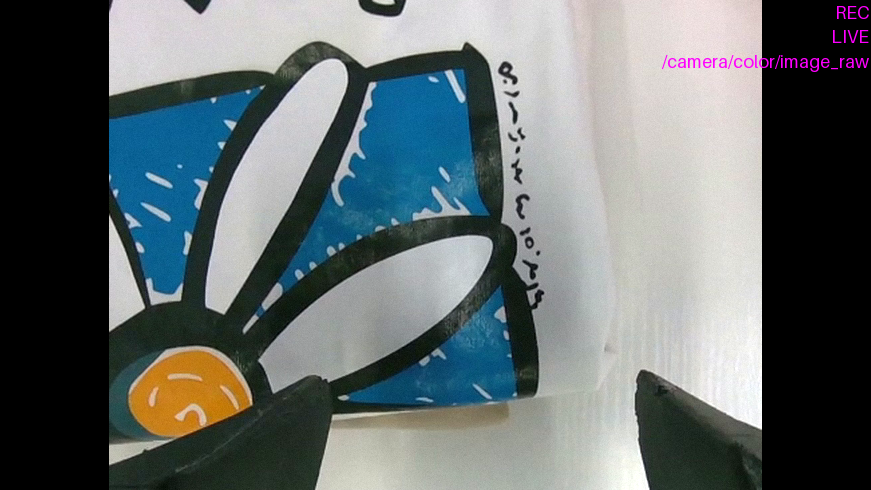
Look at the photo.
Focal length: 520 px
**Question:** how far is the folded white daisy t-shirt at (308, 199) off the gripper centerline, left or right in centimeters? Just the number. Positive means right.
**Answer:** -5.2

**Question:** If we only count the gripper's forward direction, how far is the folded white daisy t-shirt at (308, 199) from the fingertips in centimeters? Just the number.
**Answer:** 4.7

